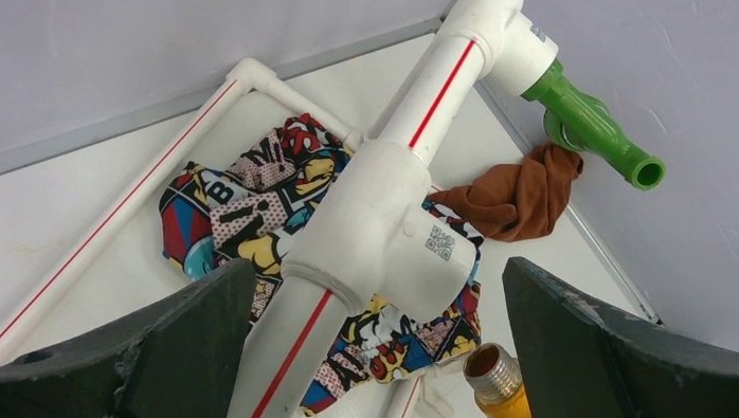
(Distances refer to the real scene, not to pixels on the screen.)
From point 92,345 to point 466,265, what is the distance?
0.398 feet

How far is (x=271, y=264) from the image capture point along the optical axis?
47.9 centimetres

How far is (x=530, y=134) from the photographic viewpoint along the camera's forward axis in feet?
2.542

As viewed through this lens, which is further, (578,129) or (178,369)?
(578,129)

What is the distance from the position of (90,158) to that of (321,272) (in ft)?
1.549

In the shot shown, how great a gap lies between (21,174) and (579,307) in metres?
0.564

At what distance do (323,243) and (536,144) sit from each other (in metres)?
0.691

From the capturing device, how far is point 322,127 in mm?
596

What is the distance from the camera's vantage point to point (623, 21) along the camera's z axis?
2.048 feet

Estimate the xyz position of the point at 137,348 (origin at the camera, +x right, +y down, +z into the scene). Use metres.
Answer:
(-0.041, 0.024, 0.081)

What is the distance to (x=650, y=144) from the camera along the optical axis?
0.667 meters

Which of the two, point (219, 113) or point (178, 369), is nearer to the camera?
point (178, 369)

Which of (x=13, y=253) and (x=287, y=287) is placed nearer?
(x=287, y=287)

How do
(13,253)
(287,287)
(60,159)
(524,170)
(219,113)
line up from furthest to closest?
(524,170), (219,113), (60,159), (13,253), (287,287)

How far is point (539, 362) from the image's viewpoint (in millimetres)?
114

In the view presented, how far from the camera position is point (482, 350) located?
0.621 ft

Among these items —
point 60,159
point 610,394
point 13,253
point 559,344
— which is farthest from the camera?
point 60,159

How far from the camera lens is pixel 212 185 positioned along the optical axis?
50.4 cm

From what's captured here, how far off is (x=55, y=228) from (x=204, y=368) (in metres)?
0.463

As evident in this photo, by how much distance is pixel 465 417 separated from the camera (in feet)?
1.811

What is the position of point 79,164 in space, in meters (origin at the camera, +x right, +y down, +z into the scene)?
(-0.316, -0.048, 0.505)

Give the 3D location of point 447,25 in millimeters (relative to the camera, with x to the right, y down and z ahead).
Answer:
(40, -93, 230)

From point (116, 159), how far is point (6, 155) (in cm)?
10.2
